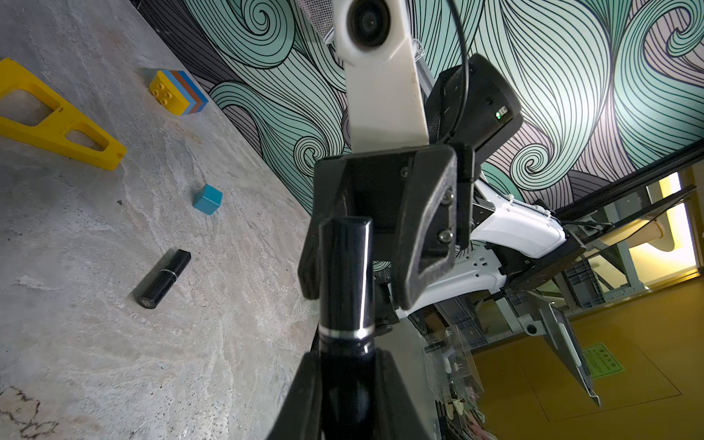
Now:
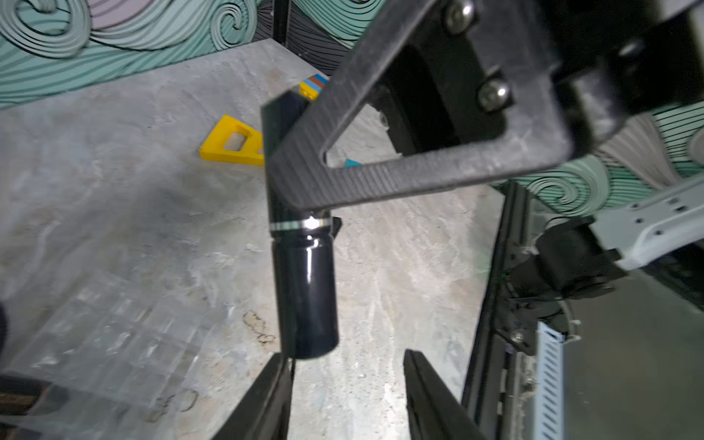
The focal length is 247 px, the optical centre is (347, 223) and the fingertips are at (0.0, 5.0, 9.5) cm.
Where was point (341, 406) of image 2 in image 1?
out of view
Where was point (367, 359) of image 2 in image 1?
[200, 422]
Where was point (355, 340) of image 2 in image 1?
[187, 401]
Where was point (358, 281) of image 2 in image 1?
[200, 328]
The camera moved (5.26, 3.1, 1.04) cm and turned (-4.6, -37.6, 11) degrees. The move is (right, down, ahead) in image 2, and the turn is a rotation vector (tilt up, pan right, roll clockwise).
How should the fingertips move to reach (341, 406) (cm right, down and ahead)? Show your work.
Same point in image 1: out of view, so can't triangulate
Depth by eye ≈ 27.0 cm
Right of the camera ≈ -0.7 cm
Down from the camera ≈ 18.6 cm
Offset = (right, down, depth) − fingertips = (-0.7, 18.6, 27.0) − (0.0, 5.0, 9.5) = (-0.7, 13.6, 17.5) cm
Would the fingertips close on that exact spot? no
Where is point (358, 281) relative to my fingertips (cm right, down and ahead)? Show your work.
Same point in image 1: (200, 328)
Lens distortion: small
Corrected for the turn = (200, 328) rotated by (4.6, 37.6, -11) degrees = (394, 302)
Parallax in x = 394 − 358 = 36 px
Pixels from centre = 394 − 347 = 47 px
Depth = (focal length × move right − pixels from centre × move ahead) ÷ parallax = (247 × 5.26 − 47 × 1.04) ÷ 36 = (1299.22 − 48.88) ÷ 36 = 1250.34 ÷ 36 = 34.7 cm
Right of the camera ≈ 1.6 cm
Down from the camera ≈ 7.5 cm
Offset = (right, down, depth) − fingertips = (1.6, 7.5, 34.7) − (0.0, 5.0, 9.5) = (1.6, 2.5, 25.2) cm
Would the fingertips close on that exact spot? no
